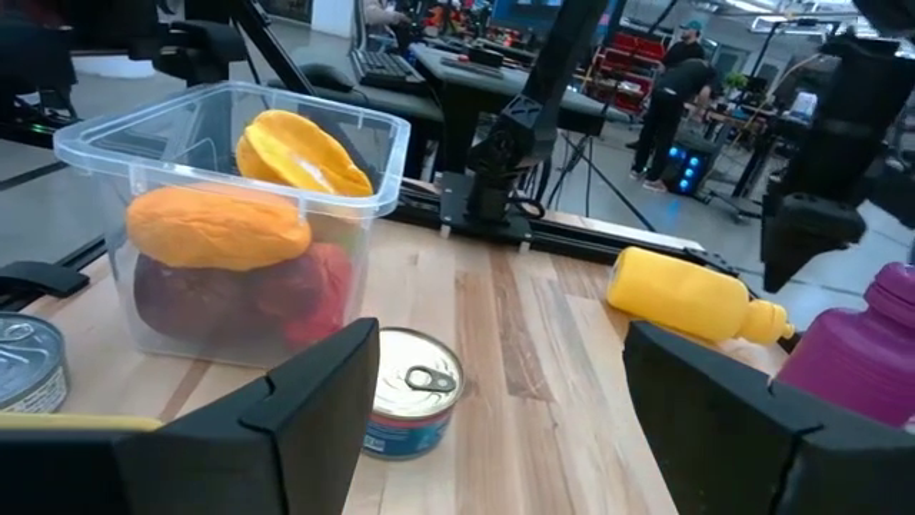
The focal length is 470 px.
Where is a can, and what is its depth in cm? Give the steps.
Pixel: (421, 372)
Edges: (407, 459), (425, 335)
Span in the image = sqrt((425 - 407)**2 + (459 - 335)**2) = 125 px
True span ~ 8.5 cm
Distance from the camera = focal length * true span / span in the image = 470 * 8.5 / 125 = 32.0 cm
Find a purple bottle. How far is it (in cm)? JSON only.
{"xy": [849, 364], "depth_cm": 30.0}
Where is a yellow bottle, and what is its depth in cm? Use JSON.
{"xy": [665, 291], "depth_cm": 50.3}
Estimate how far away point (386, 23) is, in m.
3.312
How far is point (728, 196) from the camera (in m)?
4.476
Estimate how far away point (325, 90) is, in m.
0.919
